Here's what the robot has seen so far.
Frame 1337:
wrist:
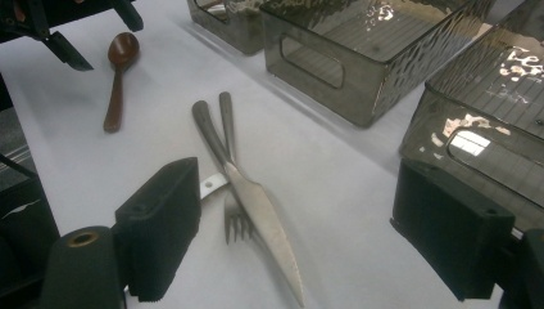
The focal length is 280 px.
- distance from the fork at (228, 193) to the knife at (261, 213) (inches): 1.6
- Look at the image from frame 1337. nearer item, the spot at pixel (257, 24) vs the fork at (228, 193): fork at (228, 193)
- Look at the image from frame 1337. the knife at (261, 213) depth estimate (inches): 8.3
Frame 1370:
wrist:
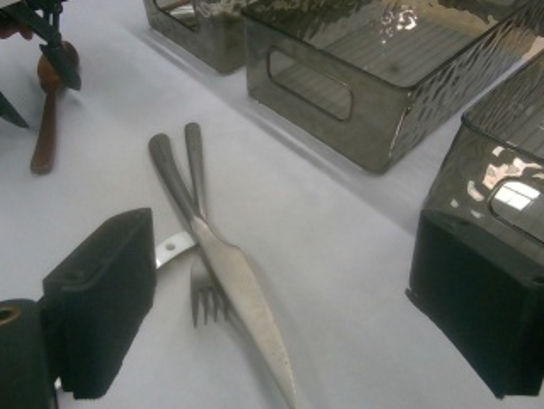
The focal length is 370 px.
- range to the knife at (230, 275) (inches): 8.4
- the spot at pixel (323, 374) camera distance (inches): 7.7
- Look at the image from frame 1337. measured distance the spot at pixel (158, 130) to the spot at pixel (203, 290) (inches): 6.7
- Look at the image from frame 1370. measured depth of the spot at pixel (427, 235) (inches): 3.7
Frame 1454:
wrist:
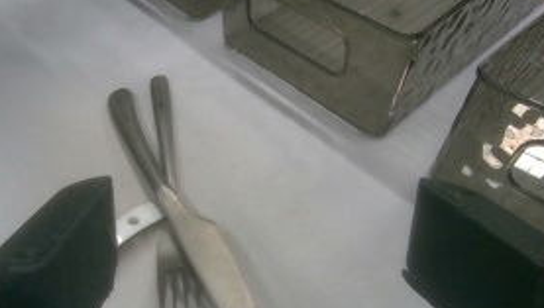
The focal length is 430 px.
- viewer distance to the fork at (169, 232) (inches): 8.9
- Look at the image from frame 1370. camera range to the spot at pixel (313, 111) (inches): 11.4
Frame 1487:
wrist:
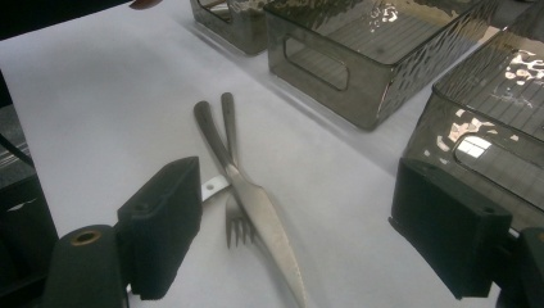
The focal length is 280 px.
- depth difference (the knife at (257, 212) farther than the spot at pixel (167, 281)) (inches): 5.4
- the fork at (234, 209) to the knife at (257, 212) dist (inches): 1.0
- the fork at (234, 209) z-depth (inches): 8.9
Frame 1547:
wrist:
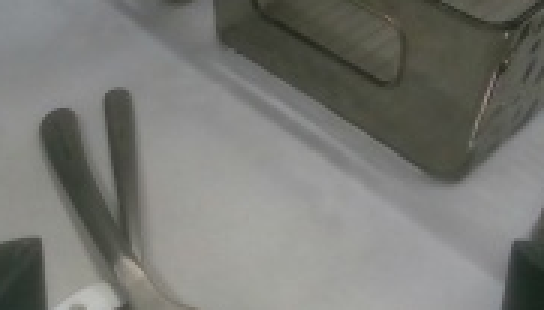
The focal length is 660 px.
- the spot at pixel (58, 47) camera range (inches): 13.7
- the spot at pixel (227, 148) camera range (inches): 11.6
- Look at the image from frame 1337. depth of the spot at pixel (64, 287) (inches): 2.0
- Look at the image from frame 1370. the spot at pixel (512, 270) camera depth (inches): 2.9
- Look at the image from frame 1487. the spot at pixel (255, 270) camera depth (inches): 7.8
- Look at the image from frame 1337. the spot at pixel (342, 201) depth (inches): 9.1
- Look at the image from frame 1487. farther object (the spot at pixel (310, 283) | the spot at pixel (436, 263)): spot at pixel (310, 283)
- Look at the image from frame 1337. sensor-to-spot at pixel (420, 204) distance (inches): 3.3
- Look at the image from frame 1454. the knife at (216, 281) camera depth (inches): 7.8
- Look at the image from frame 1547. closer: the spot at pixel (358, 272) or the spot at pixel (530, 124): spot at pixel (358, 272)
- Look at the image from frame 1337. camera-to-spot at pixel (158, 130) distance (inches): 11.5
